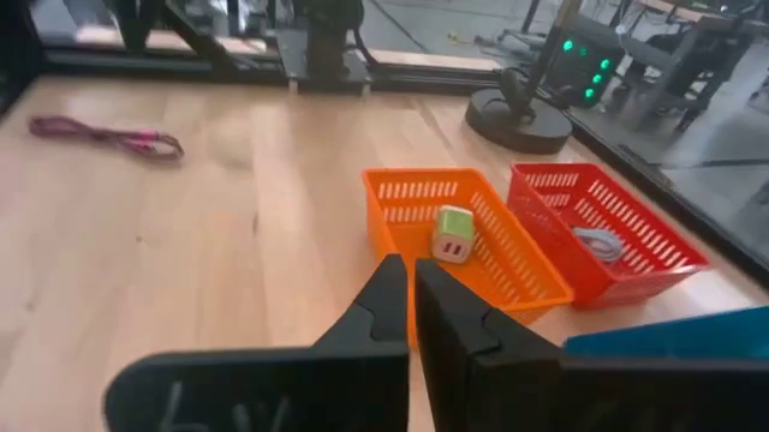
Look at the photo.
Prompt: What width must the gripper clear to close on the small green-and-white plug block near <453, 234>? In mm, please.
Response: 35 millimeters

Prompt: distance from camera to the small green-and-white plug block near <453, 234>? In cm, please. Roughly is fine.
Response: 32 centimeters

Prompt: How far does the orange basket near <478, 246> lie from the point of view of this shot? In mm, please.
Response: 345 millimeters

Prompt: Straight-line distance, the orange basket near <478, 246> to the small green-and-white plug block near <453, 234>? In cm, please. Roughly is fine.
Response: 4 centimeters

